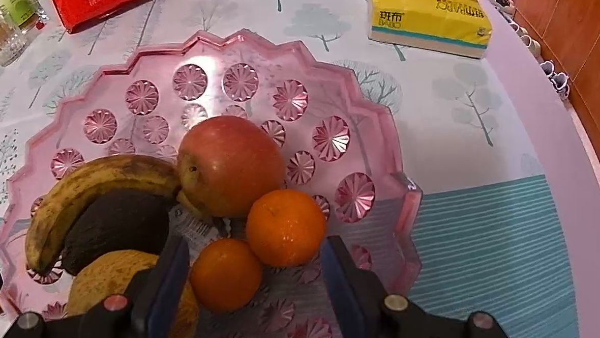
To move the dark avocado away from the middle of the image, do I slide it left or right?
left

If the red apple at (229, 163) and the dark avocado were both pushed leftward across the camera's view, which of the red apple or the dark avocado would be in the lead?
the dark avocado

